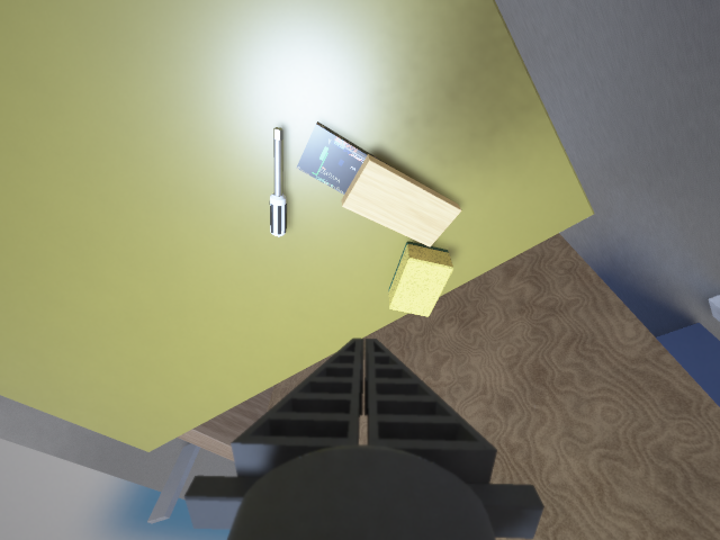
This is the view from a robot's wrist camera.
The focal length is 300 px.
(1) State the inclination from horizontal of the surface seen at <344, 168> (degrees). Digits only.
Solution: 0
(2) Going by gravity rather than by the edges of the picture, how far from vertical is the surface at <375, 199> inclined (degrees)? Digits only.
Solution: 81
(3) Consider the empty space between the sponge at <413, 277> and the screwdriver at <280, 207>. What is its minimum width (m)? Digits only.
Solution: 0.150
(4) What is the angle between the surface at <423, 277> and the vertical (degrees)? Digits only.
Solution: 90
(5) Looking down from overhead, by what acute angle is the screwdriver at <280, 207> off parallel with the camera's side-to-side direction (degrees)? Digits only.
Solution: 81
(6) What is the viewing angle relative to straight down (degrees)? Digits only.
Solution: 37
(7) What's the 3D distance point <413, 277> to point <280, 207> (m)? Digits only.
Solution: 0.178
